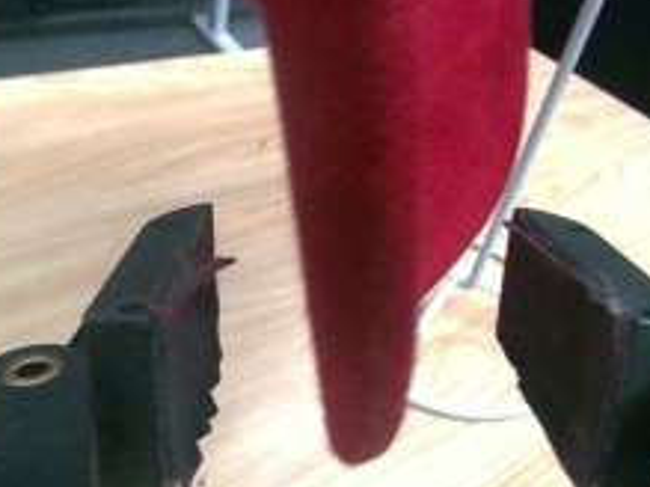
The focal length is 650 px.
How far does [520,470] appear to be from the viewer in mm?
288

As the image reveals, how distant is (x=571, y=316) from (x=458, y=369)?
0.809 ft

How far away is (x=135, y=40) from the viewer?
1719 mm

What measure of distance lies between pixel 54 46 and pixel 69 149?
4.641 feet

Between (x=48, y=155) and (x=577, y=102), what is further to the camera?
(x=577, y=102)

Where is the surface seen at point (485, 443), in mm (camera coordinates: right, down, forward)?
(72, 91, 295)

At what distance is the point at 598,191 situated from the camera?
48.5 cm

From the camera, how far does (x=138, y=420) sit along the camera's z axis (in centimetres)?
7.4

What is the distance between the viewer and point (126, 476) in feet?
0.249

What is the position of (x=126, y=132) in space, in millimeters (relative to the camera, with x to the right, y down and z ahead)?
(-131, -73, 417)

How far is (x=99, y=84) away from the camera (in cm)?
45.6

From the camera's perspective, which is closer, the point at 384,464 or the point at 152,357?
the point at 152,357

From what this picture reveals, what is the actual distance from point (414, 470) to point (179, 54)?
1.607 meters

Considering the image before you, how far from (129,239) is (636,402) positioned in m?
0.303

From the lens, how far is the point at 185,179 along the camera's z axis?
39.3 centimetres

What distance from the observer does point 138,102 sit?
448 millimetres

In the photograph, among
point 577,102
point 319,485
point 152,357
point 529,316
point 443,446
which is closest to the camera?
point 152,357

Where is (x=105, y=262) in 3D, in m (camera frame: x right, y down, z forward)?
(-0.114, 0.010, 0.329)

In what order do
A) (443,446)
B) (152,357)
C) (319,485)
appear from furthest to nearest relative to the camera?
(443,446), (319,485), (152,357)

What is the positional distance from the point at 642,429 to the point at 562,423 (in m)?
0.012

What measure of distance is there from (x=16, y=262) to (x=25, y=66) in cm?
140.3

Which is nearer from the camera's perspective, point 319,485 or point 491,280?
point 319,485

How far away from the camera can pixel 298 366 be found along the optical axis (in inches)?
12.05
